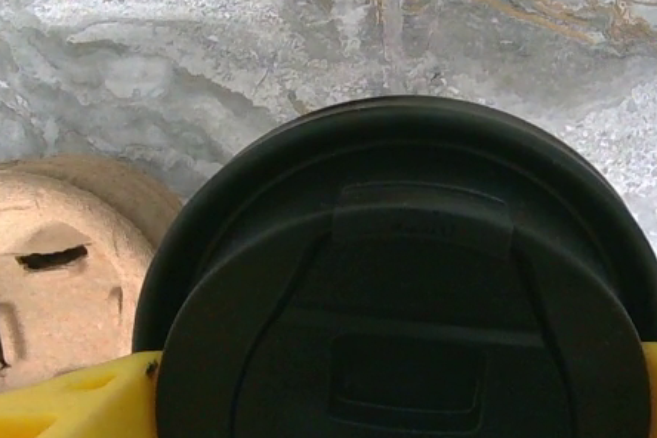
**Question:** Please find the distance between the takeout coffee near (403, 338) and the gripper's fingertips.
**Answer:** about 0.8in

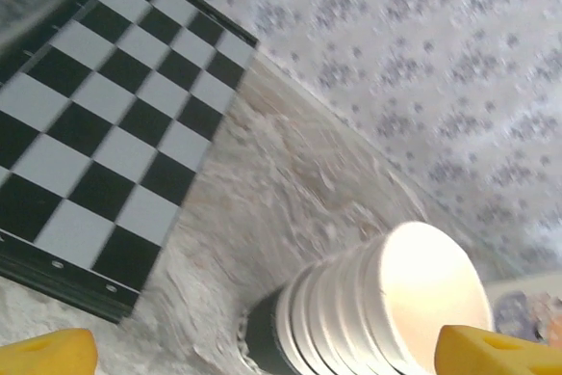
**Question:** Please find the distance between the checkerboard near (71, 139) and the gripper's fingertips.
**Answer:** about 10.6in

